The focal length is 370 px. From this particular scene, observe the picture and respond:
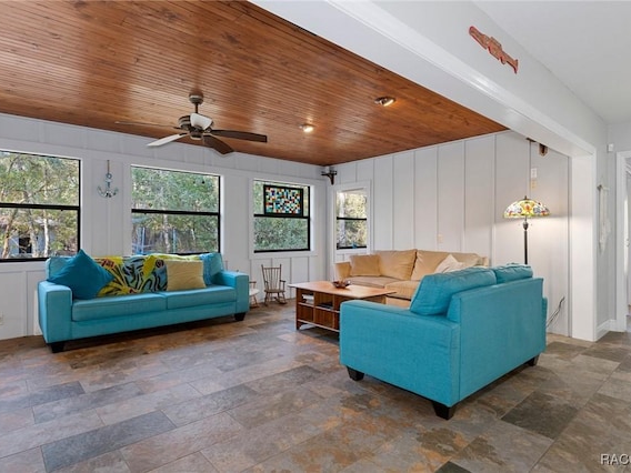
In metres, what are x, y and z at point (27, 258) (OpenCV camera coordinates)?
(-3.46, 0.26, 4.58)

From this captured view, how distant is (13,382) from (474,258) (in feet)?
16.4

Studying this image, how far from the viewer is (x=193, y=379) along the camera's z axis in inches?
124

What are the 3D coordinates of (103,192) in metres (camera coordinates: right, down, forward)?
(-2.77, -0.58, 4.97)

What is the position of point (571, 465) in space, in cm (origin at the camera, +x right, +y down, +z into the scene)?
(135, 121, 191)

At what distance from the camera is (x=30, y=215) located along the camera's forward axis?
462 cm

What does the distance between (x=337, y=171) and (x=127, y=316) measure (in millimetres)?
4462

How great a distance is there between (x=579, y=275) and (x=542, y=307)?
1.27 meters

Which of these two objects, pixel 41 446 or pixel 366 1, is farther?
pixel 41 446

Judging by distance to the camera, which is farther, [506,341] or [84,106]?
[84,106]

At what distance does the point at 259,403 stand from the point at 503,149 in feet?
14.1

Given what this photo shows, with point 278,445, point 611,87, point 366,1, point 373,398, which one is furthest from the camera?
point 611,87

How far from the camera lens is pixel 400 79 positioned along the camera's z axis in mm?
3170

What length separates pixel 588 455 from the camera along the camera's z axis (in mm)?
1995

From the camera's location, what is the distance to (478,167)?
509cm

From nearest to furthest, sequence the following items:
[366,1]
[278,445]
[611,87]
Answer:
[366,1] < [278,445] < [611,87]

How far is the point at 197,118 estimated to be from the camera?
130 inches

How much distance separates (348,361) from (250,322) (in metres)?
2.38

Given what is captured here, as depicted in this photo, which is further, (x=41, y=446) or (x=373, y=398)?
(x=373, y=398)

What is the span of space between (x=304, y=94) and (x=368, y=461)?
3.06 m

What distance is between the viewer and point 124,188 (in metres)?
5.15

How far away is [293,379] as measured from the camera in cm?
311

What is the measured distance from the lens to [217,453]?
2.08 metres
